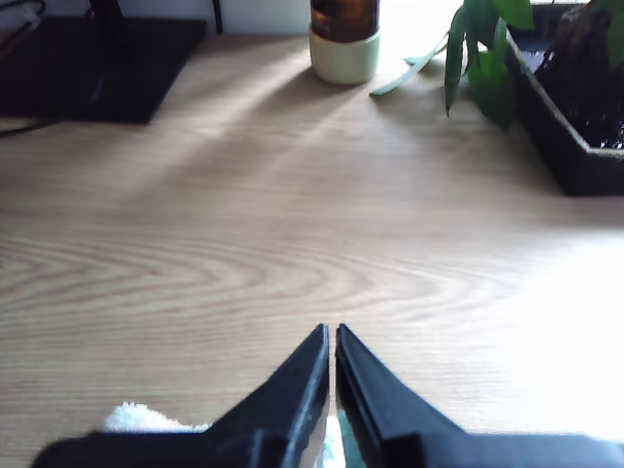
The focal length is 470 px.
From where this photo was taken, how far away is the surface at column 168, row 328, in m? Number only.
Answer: 0.264
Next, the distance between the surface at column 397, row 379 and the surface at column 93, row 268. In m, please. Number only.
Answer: 0.252
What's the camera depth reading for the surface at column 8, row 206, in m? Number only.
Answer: 0.337
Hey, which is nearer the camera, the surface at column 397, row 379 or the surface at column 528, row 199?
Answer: surface at column 397, row 379
